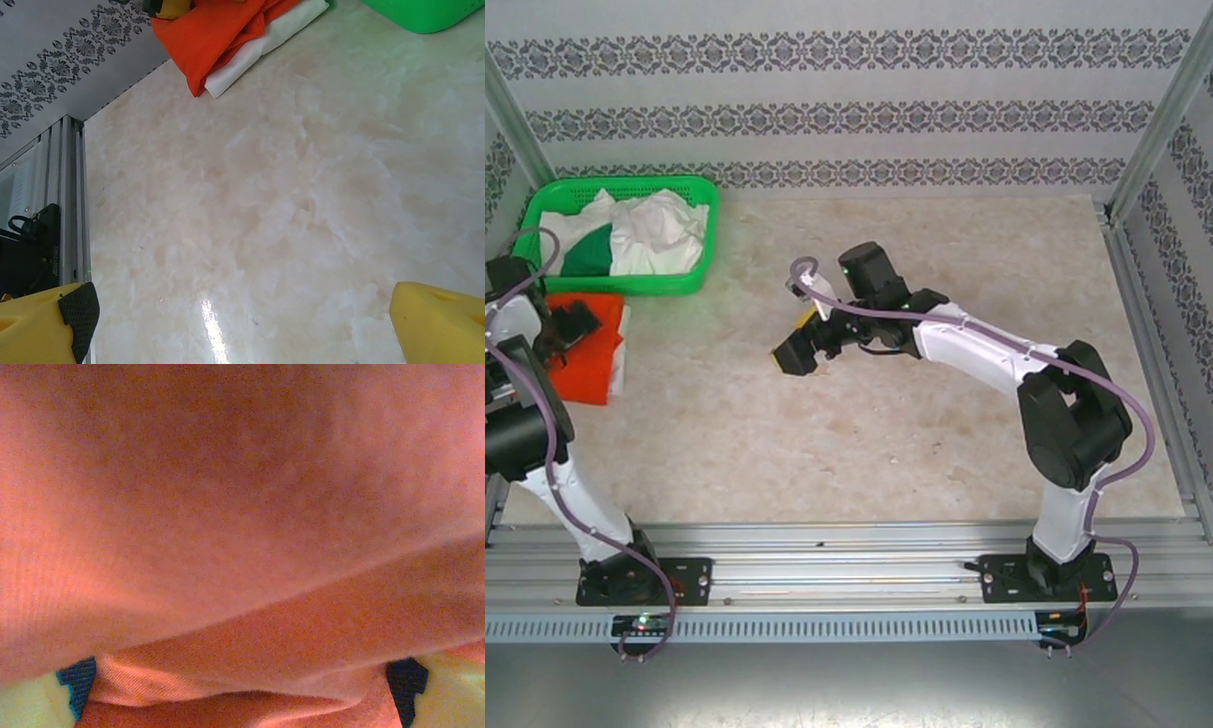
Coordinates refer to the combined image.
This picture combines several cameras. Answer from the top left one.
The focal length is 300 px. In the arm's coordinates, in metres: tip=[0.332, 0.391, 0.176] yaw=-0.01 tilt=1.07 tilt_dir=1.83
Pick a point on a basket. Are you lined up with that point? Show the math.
Basket: pixel (424, 15)
Spot straight below the gripper: (337, 337)
Gap right in the image: about 0.130 m
Gap up in the image: about 0.257 m
Image right, in the arm's axes = (cos(yaw), sin(yaw)) = (cos(-0.01), sin(-0.01)) = (1.000, -0.010)
Image up, in the arm's axes = (-sin(yaw), cos(yaw)) = (0.010, 1.000)
Move = gap right * image right + gap up * image up = 0.130 * (1.000, -0.010) + 0.257 * (0.010, 1.000) = (0.133, 0.256) m
Goal = tip + move = (0.332, 0.391) + (0.133, 0.256) = (0.465, 0.647) m
Distance to move = sqrt(0.133^2 + 0.256^2) = 0.288 m
Lined up (within 0.02 m)? 0.288 >= 0.02, so no
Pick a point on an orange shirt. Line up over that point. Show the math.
Orange shirt: pixel (220, 38)
Spot straight below the gripper: (337, 337)
Gap right in the image: about -0.073 m
Gap up in the image: about 0.323 m
Image right, in the arm's axes = (cos(yaw), sin(yaw)) = (cos(-0.01), sin(-0.01)) = (1.000, -0.010)
Image up, in the arm's axes = (-sin(yaw), cos(yaw)) = (0.010, 1.000)
Move = gap right * image right + gap up * image up = -0.073 * (1.000, -0.010) + 0.323 * (0.010, 1.000) = (-0.070, 0.324) m
Goal = tip + move = (0.332, 0.391) + (-0.070, 0.324) = (0.262, 0.715) m
Distance to move = sqrt((-0.070)^2 + 0.324^2) = 0.331 m
Lined up before the move (within 0.02 m)? 0.331 >= 0.02, so no
